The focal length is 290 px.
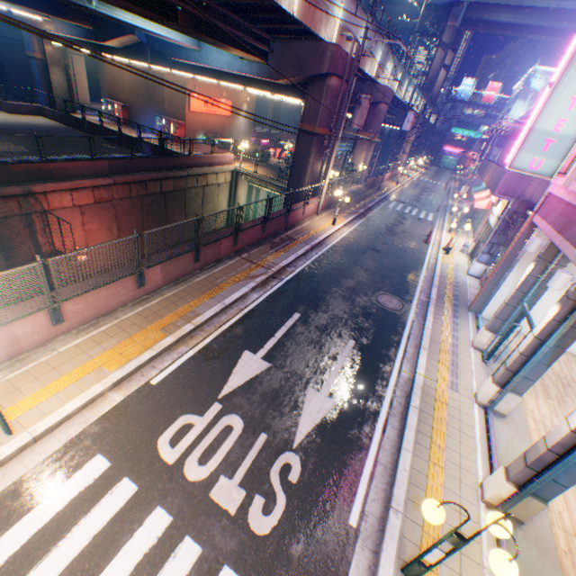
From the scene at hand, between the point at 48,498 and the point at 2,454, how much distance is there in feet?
3.74

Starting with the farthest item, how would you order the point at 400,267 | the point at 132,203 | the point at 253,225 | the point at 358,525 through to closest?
the point at 132,203 > the point at 400,267 > the point at 253,225 > the point at 358,525

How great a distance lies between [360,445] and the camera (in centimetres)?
668

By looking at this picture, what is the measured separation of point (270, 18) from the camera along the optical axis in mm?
15086

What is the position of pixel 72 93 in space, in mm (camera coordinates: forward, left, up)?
(31891, 23868, 21576)

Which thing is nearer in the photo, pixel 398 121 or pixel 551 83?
pixel 551 83

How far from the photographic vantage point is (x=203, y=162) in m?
23.6

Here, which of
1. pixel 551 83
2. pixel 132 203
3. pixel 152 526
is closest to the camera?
pixel 152 526

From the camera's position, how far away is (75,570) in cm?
417

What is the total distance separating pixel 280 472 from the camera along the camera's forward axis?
19.1ft

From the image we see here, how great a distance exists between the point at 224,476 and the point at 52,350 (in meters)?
5.04

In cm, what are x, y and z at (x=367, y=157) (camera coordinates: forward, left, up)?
(3186, -881, 1449)

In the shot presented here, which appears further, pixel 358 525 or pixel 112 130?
pixel 112 130

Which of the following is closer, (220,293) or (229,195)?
(220,293)

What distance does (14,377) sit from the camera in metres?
6.14

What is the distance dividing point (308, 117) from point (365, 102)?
4162 millimetres

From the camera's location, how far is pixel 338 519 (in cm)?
535

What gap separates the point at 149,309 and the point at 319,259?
853 cm

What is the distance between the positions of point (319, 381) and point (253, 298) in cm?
405

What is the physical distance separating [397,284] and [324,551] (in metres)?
11.2

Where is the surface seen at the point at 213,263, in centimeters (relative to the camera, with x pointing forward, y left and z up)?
(1169, 301, 100)

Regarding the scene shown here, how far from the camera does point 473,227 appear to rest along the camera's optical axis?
85.4ft

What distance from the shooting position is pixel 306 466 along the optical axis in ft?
19.8
